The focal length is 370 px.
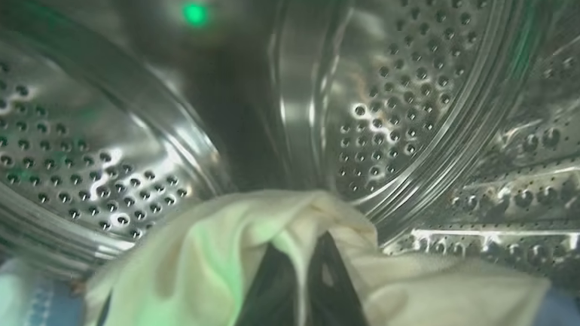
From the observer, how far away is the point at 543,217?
238mm

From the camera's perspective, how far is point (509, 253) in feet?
0.83

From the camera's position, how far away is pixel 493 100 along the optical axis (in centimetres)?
28.0

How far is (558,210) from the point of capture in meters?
0.23

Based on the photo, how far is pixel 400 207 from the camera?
1.043 feet

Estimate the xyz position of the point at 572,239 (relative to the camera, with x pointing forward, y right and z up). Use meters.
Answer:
(0.216, 0.174, -0.047)

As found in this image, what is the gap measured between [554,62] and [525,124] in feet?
0.15

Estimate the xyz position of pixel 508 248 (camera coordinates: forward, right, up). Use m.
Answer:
(0.254, 0.155, -0.061)

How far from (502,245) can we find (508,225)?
0.01 meters

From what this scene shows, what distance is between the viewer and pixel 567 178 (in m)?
0.23

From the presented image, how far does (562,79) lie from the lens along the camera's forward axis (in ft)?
0.79

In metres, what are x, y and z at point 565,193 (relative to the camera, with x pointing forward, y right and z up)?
(0.227, 0.177, -0.019)

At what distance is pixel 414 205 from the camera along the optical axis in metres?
0.32

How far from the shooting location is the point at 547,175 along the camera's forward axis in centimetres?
24.0

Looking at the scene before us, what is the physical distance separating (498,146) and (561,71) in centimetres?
6.7
